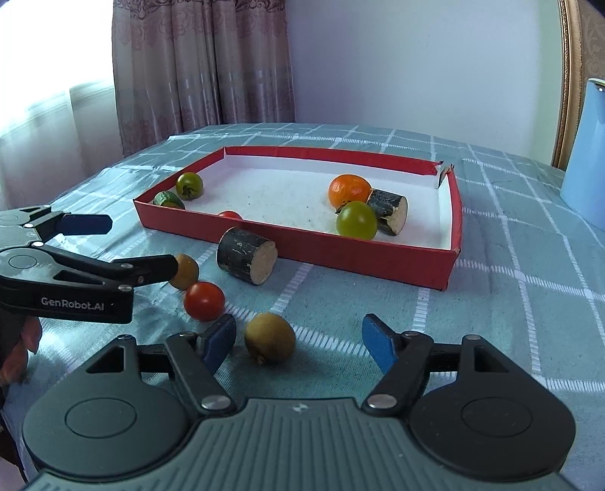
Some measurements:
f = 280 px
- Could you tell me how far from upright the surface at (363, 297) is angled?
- 90 degrees
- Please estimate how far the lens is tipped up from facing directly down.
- 55 degrees
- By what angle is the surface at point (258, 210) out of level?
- 1 degree
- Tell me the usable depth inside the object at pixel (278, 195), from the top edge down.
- 3 centimeters
